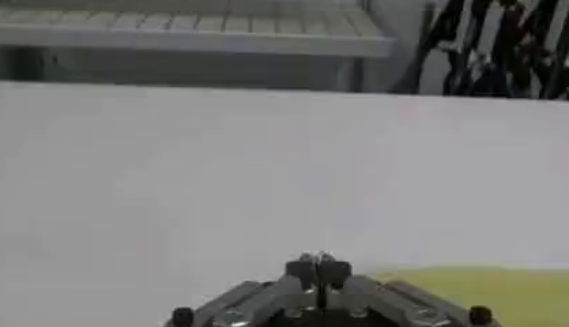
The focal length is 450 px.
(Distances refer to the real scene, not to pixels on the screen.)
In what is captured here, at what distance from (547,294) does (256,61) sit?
110.0cm

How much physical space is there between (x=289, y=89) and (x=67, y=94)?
91.2 cm

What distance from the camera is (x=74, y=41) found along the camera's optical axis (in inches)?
34.24

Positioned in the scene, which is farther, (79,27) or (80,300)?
(79,27)

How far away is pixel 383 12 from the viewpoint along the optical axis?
0.996m

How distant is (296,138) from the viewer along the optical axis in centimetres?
39.2

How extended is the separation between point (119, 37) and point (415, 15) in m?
0.569

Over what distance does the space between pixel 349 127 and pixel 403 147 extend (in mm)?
55

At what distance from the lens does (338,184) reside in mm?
335

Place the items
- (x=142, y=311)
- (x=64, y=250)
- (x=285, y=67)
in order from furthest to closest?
(x=285, y=67), (x=64, y=250), (x=142, y=311)

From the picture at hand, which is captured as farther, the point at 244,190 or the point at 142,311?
the point at 244,190

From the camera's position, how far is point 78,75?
4.111 feet

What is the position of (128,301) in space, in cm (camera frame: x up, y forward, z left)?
(-7.0, 23.1, 8.0)

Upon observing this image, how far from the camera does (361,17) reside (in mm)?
1072

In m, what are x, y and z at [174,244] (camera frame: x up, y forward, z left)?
(-0.048, 0.270, 0.065)

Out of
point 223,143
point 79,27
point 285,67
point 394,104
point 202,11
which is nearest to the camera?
point 223,143

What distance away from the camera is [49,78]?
1251 millimetres

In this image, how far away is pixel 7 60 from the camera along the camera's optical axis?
1167mm

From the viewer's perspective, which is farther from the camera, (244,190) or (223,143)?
(223,143)

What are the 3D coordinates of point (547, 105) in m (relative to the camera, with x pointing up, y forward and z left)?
(0.065, 0.496, -0.295)

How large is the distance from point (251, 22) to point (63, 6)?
0.427 meters

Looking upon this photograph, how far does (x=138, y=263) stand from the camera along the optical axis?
0.832 ft

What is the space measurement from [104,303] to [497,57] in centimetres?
99.6
